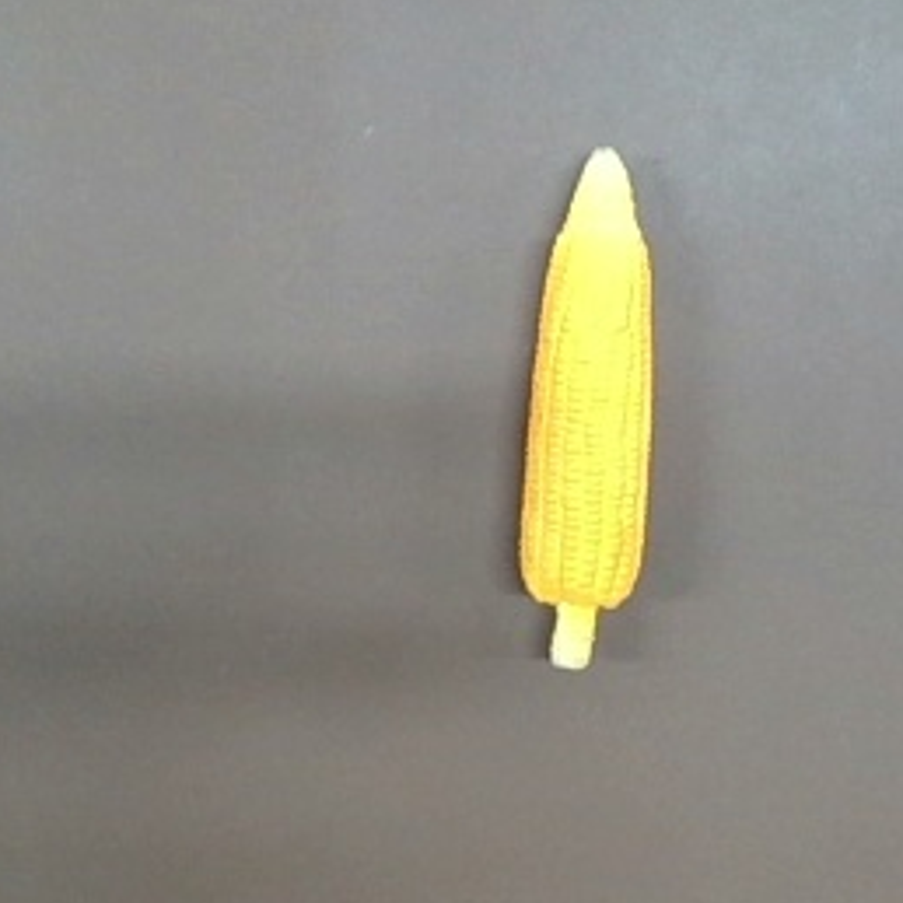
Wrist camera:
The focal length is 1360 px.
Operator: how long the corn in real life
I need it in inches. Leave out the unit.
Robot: 8.3
